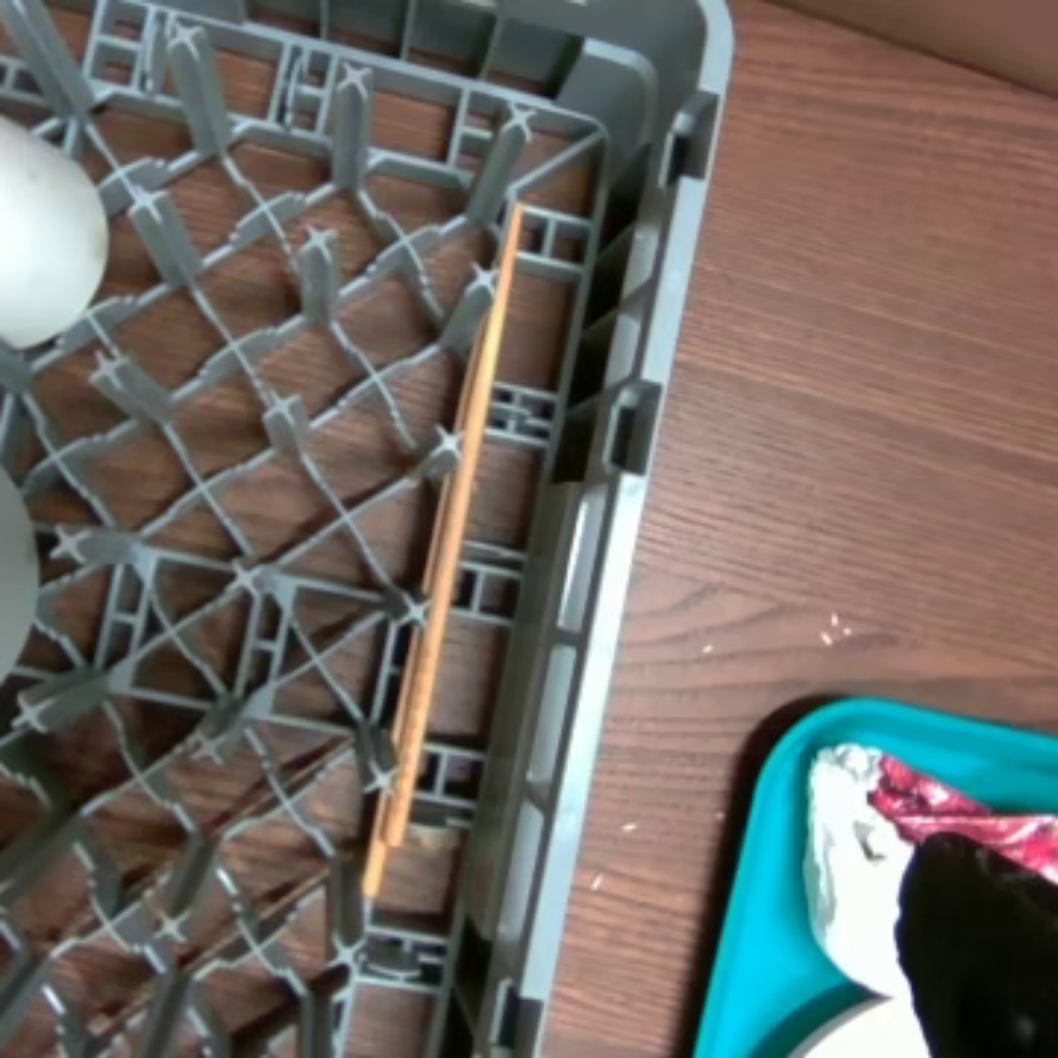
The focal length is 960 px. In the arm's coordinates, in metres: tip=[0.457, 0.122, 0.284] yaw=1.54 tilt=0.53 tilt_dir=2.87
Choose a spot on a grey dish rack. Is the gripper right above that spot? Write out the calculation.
Grey dish rack: at (568, 63)
Going straight down, the gripper lands at: (347, 660)
Gap right in the image ≈ 0.079 m
Gap up in the image ≈ 0.226 m
Image right, in the arm's axes = (cos(yaw), sin(yaw)) = (cos(1.54), sin(1.54)) = (0.031, 1.000)
Image up, in the arm's axes = (-sin(yaw), cos(yaw)) = (-1.000, 0.031)
Move = gap right × image right + gap up × image up = 0.079 × (0.031, 1.000) + 0.226 × (-1.000, 0.031) = (-0.224, 0.086) m
Target = tip + move = (0.457, 0.122) + (-0.224, 0.086) = (0.233, 0.208) m
Length of the move = √((-0.224)² + 0.086²) = 0.240 m
Lined up (within 0.02 m)? 0.240 ≥ 0.02, so no
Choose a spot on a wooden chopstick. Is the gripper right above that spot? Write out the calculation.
Wooden chopstick: at (477, 398)
Going straight down, the gripper lands at: (347, 660)
Gap right in the image ≈ 0.043 m
Gap up in the image ≈ 0.095 m
Image right, in the arm's axes = (cos(yaw), sin(yaw)) = (cos(1.54), sin(1.54)) = (0.031, 1.000)
Image up, in the arm's axes = (-sin(yaw), cos(yaw)) = (-1.000, 0.031)
Move = gap right × image right + gap up × image up = 0.043 × (0.031, 1.000) + 0.095 × (-1.000, 0.031) = (-0.094, 0.046) m
Target = tip + move = (0.457, 0.122) + (-0.094, 0.046) = (0.363, 0.168) m
Length of the move = √((-0.094)² + 0.046²) = 0.105 m
Lined up (within 0.02 m)? 0.105 ≥ 0.02, so no
